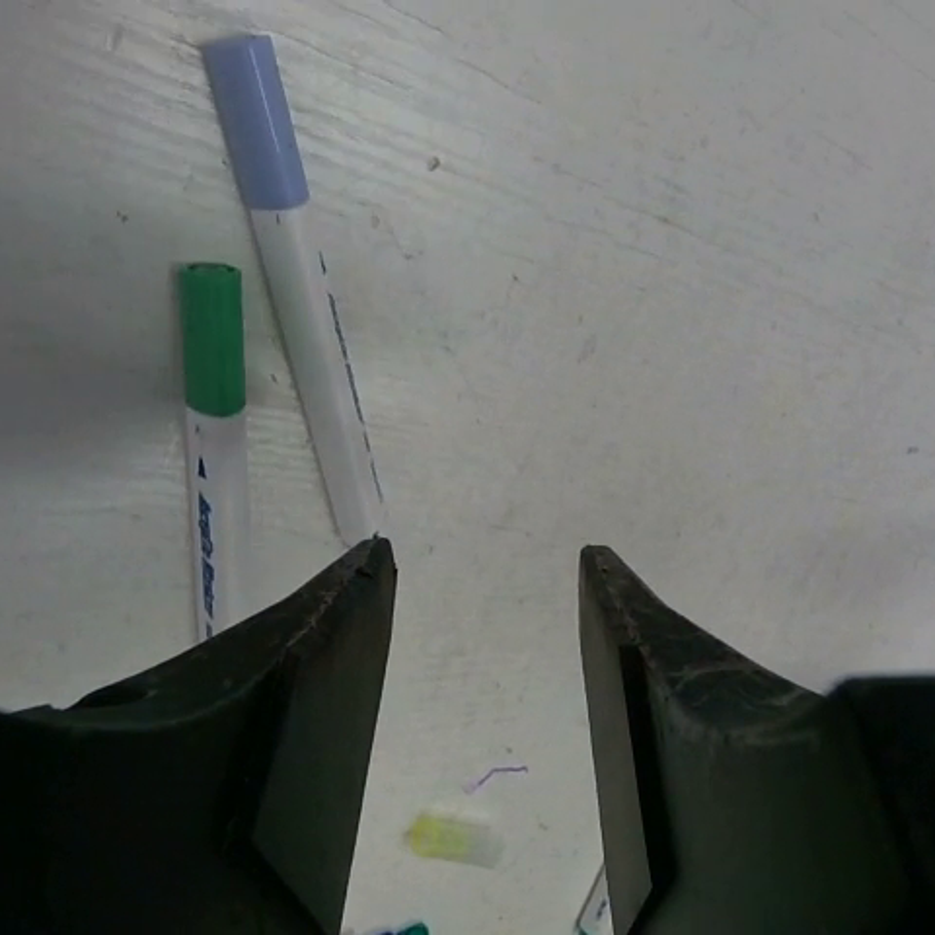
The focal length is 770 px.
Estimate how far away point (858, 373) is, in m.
0.29
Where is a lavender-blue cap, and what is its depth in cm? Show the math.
Pixel: (256, 119)
Endpoints: (222, 131), (288, 115)
Size in the image = √((288 − 222)² + (131 − 115)²) = 68 px
Actual size ≈ 1.3 cm
Distance from the camera = focal length × actual size / size in the image = 770 × 1.3 / 68 = 14.7 cm
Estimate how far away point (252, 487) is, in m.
0.19
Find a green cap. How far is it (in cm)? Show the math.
Pixel: (209, 339)
Endpoints: (209, 263), (216, 416)
Size in the image = √((216 − 209)² + (416 − 263)²) = 153 px
Actual size ≈ 3.2 cm
Distance from the camera = focal length × actual size / size in the image = 770 × 3.2 / 153 = 16.1 cm
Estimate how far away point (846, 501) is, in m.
0.33
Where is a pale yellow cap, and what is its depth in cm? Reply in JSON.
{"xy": [448, 838], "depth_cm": 28.5}
